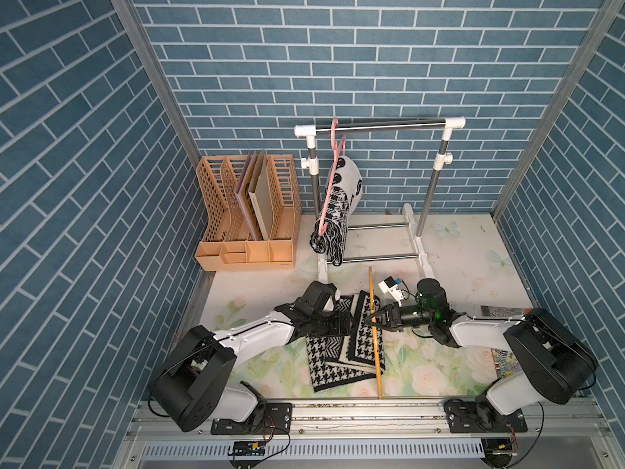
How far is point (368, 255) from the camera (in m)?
1.093
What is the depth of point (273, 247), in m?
1.041
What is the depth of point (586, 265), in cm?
80.3
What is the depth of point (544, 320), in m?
0.497
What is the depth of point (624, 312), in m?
0.690
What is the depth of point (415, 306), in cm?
76.8
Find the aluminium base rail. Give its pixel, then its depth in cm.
(576, 435), 74.1 cm
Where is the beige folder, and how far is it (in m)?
(261, 200), 0.898 m
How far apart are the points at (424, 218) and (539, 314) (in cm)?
54.7
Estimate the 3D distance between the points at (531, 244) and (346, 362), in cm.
78.4
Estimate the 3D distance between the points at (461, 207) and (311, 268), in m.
0.705
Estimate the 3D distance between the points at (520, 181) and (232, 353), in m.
1.143
